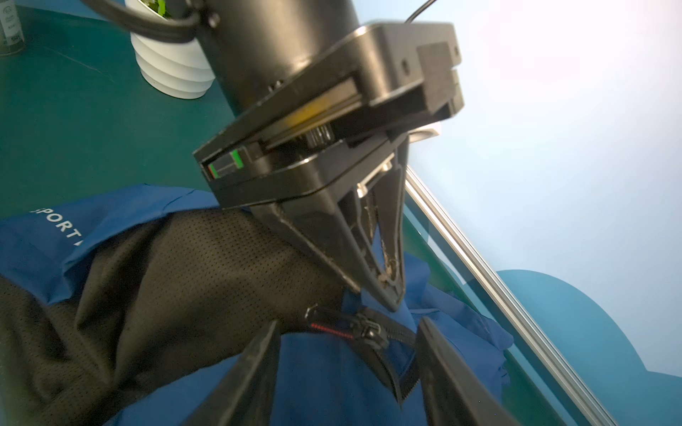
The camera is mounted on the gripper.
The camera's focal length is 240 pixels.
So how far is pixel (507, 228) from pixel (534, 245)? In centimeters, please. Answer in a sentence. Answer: The vector from pixel (507, 228) to pixel (534, 245) has a length of 5.0 centimetres.
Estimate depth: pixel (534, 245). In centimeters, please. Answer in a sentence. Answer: From the look of it, pixel (534, 245) is 45.1 centimetres from the camera.
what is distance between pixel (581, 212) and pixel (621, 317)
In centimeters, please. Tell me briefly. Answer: The distance of pixel (581, 212) from pixel (621, 317) is about 17.5 centimetres.
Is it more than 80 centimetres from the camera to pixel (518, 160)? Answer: Nope.
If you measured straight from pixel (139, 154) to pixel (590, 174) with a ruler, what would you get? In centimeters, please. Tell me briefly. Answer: Pixel (139, 154) and pixel (590, 174) are 65.8 centimetres apart.
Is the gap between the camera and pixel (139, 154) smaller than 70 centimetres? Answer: Yep.
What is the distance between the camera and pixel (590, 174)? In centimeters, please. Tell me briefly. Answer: The camera sees pixel (590, 174) at a depth of 38.1 centimetres.
